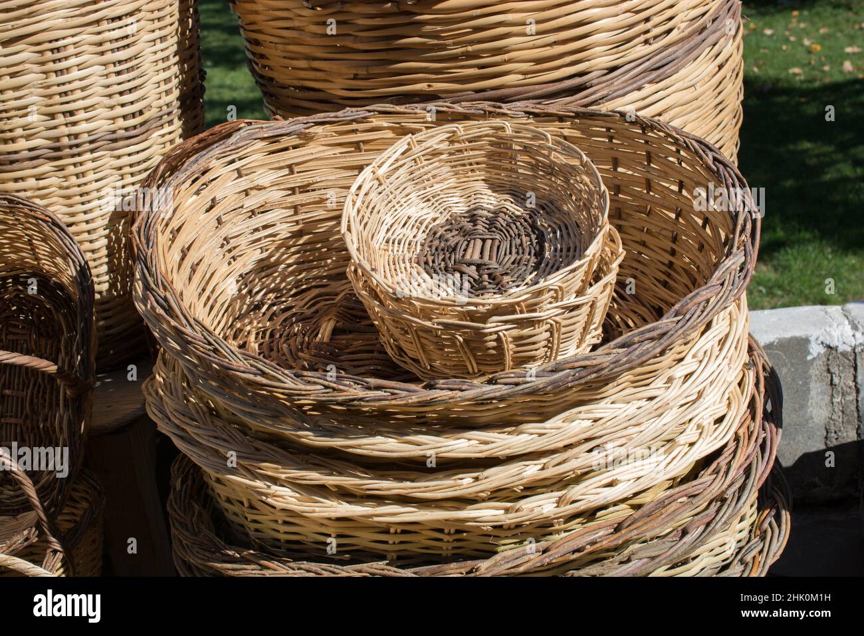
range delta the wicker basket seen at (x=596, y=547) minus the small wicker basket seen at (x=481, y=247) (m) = -0.2
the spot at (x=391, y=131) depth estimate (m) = 1.4
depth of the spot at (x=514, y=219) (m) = 1.4
